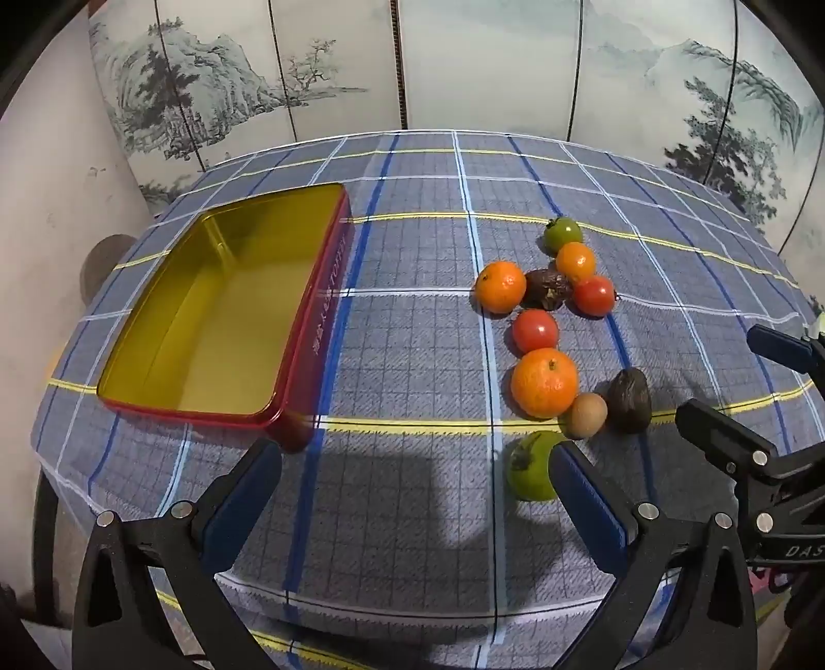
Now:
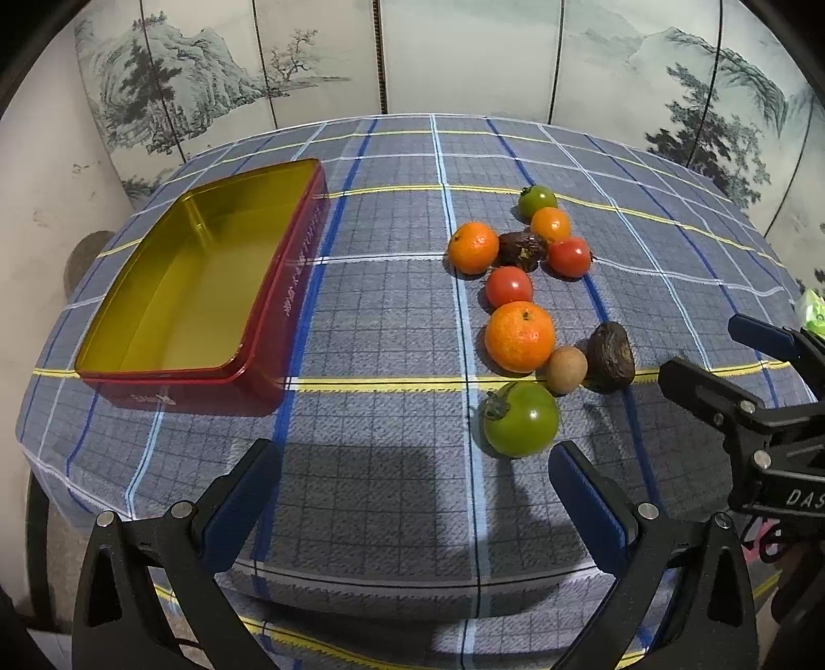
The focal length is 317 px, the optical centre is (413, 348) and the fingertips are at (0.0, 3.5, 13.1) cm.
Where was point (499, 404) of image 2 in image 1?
[524, 455]
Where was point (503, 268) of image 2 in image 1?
[530, 311]
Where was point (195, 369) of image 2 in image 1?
[229, 414]
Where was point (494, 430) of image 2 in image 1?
[518, 477]
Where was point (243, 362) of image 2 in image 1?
[277, 409]
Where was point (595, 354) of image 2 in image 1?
[615, 401]
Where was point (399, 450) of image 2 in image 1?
[426, 491]
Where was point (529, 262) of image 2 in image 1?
[555, 302]
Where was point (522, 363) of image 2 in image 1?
[546, 410]
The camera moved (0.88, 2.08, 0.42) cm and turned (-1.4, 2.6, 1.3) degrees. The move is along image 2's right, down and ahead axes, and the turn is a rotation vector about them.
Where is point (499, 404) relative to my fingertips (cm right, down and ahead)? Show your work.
Same point in image 1: (524, 455)
Lens distortion: too large to triangulate
Depth by eye ~ 13.5 cm
Right of the camera ~ 3.8 cm
Down from the camera ~ 2.5 cm
Offset = (right, down, depth) - fingertips = (3.8, 2.5, 13.5) - (0.0, 3.5, 13.1) = (3.8, -1.0, 0.4) cm
Would the fingertips close on that exact spot? maybe
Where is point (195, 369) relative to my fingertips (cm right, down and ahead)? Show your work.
Same point in image 1: (229, 414)
Lens distortion: too large to triangulate
Depth by eye ~ 12.9 cm
Right of the camera ~ -10.7 cm
Down from the camera ~ 1.0 cm
Offset = (right, down, depth) - fingertips = (-10.7, 1.0, 12.9) - (0.0, 3.5, 13.1) = (-10.7, -2.5, -0.2) cm
Would the fingertips close on that exact spot? no
